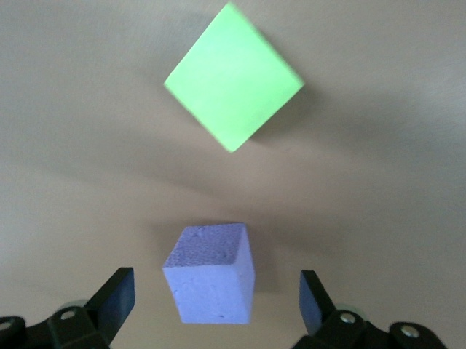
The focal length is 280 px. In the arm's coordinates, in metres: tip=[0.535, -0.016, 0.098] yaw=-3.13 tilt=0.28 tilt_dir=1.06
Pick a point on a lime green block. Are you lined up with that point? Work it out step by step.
Lime green block: pixel (231, 80)
Spot straight below the gripper: (239, 208)
Error right in the image: about 0.005 m (measured in the arm's xy plane; from this camera angle, the point appears left of the landing spot)
Error up in the image: about 0.112 m
Image right, in the arm's axes = (cos(yaw), sin(yaw)) = (cos(-3.13), sin(-3.13)) = (-1.000, -0.012)
Image up, in the arm's axes = (-sin(yaw), cos(yaw)) = (0.012, -1.000)
Move = error right * image right + error up * image up = 0.005 * (-1.000, -0.012) + 0.112 * (0.012, -1.000) = (-0.004, -0.112) m
Goal = tip + move = (0.535, -0.016) + (-0.004, -0.112) = (0.531, -0.128) m
Distance to move = sqrt((-0.004)^2 + (-0.112)^2) = 0.112 m
Lined up (within 0.02 m)? 0.112 >= 0.02, so no
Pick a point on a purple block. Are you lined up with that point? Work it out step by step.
Purple block: pixel (207, 268)
Spot straight below the gripper: (239, 208)
Error right in the image: about -0.017 m
Error up in the image: about -0.024 m
Image right, in the arm's axes = (cos(yaw), sin(yaw)) = (cos(-3.13), sin(-3.13)) = (-1.000, -0.012)
Image up, in the arm's axes = (-sin(yaw), cos(yaw)) = (0.012, -1.000)
Move = error right * image right + error up * image up = -0.017 * (-1.000, -0.012) + (-0.024) * (0.012, -1.000) = (0.017, 0.024) m
Goal = tip + move = (0.535, -0.016) + (0.017, 0.024) = (0.552, 0.008) m
Distance to move = sqrt(0.017^2 + 0.024^2) = 0.029 m
Lined up (within 0.02 m)? 0.029 >= 0.02, so no
